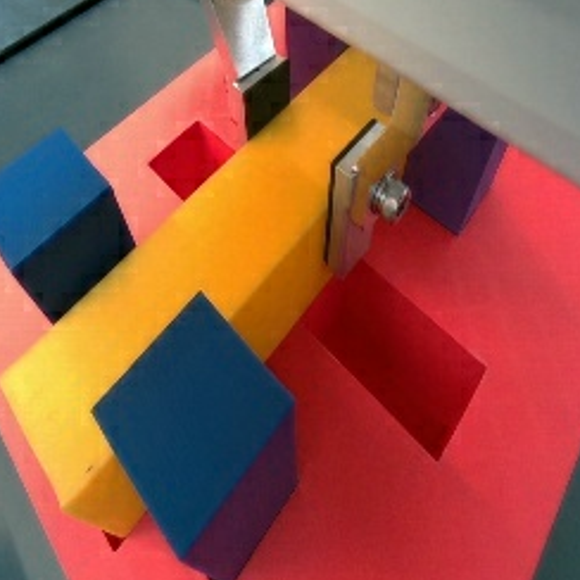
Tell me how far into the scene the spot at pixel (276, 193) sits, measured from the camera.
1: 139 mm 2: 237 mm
1
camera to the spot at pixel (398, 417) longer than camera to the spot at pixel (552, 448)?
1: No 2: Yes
2
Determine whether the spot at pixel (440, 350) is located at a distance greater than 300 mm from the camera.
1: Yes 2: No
2
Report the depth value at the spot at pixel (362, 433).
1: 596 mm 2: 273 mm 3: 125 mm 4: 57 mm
3
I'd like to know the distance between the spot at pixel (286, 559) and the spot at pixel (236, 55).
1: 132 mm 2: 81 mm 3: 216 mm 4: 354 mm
1
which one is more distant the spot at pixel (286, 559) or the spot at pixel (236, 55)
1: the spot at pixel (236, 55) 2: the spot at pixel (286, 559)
1
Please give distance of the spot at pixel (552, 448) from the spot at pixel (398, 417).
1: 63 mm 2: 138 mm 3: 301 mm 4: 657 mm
1
